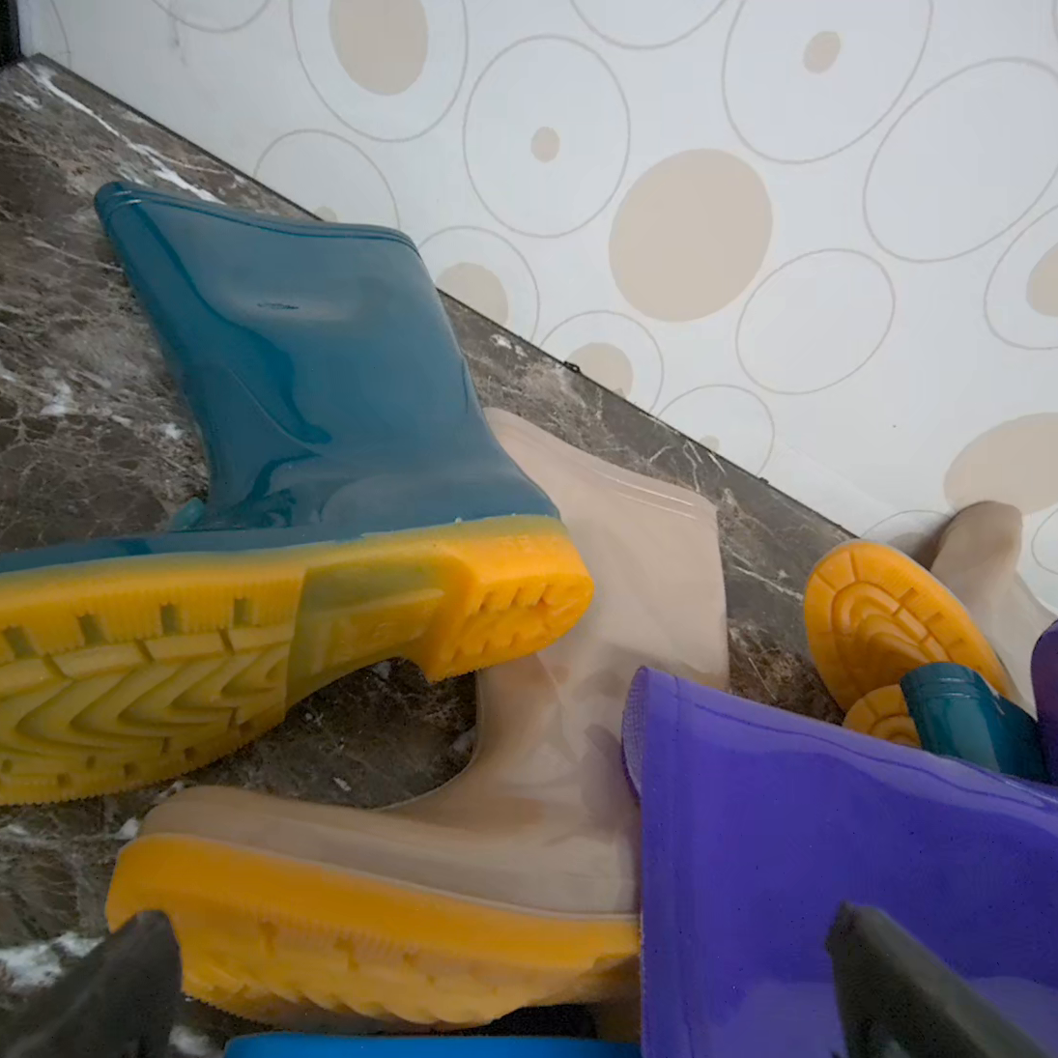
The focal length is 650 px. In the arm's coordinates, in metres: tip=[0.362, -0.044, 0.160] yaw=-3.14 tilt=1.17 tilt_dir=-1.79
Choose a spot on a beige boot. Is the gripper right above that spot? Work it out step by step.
Beige boot: at (544, 803)
Where the gripper would land: (304, 1019)
Gap right in the picture ≈ 0.067 m
Gap up in the picture ≈ 0.061 m
Picture right, in the arm's axes = (cos(yaw), sin(yaw)) = (cos(-3.14), sin(-3.14)) = (-1.000, -0.002)
Picture up, in the arm's axes = (-sin(yaw), cos(yaw)) = (0.002, -1.000)
Move = gap right · picture right + gap up · picture up = 0.067 · (-1.000, -0.002) + 0.061 · (0.002, -1.000) = (-0.067, -0.061) m
New position = tip + move = (0.362, -0.044) + (-0.067, -0.061) = (0.295, -0.105) m
Length of the move = √((-0.067)² + (-0.061)²) = 0.091 m
Lined up (within 0.02 m)? 0.091 ≥ 0.02, so no
